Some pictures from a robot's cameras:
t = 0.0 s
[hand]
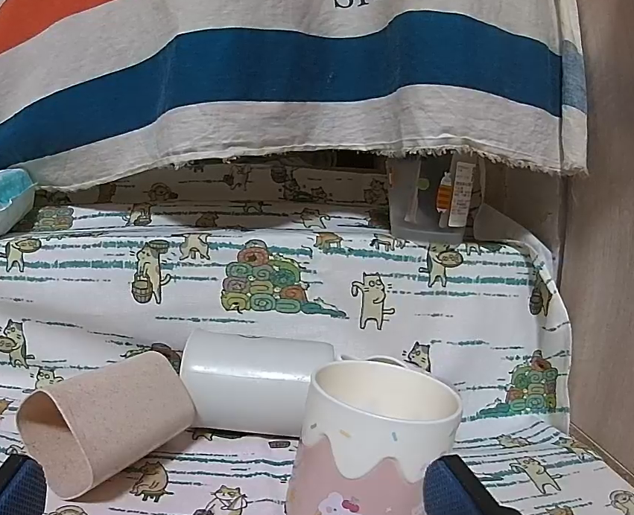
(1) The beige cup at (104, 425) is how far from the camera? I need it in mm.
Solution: 230 millimeters
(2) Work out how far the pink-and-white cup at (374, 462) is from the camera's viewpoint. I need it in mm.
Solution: 194 millimeters
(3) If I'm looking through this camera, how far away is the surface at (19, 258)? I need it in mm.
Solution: 356 millimeters
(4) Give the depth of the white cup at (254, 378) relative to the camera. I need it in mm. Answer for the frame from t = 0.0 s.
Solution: 316 millimeters
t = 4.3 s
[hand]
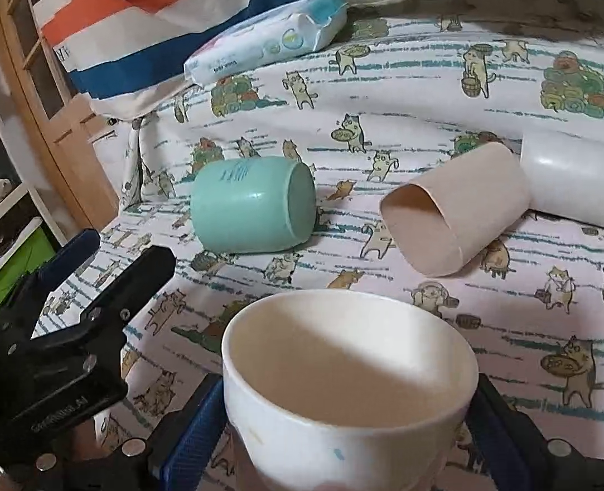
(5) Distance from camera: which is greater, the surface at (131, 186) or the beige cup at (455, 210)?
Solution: the surface at (131, 186)
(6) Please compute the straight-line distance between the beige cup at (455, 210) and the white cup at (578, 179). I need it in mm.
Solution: 126 millimeters
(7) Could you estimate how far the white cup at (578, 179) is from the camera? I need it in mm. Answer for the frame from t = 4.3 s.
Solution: 203 millimeters
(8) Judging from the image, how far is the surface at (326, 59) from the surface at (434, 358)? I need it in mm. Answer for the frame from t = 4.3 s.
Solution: 333 millimeters
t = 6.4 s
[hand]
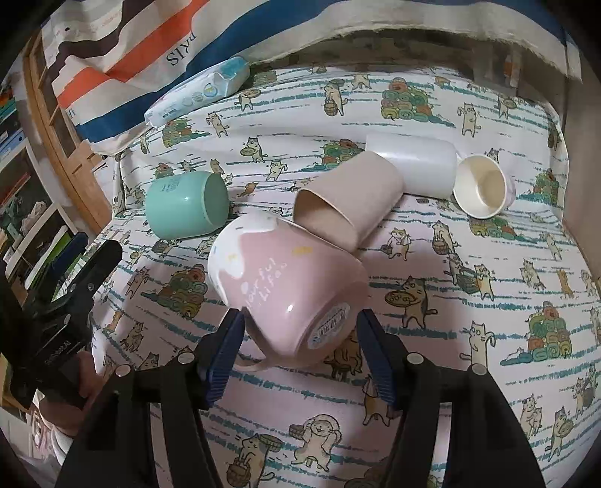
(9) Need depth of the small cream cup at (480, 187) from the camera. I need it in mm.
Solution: 239 millimeters
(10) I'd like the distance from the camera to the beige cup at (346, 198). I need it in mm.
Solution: 194 millimeters
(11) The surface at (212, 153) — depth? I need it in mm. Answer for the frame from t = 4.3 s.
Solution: 506 millimeters
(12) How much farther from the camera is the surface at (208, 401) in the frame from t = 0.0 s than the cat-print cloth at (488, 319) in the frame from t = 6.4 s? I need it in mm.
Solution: 166 millimeters
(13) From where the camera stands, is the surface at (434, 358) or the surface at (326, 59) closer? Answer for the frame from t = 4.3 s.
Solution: the surface at (434, 358)
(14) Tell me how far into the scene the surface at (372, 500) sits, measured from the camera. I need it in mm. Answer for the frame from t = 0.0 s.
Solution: 195 millimeters
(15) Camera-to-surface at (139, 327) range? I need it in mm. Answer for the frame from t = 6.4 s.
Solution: 210 millimeters
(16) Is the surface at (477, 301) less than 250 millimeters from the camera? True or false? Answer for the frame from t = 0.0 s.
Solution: false
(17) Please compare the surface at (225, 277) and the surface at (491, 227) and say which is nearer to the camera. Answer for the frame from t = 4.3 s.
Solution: the surface at (491, 227)
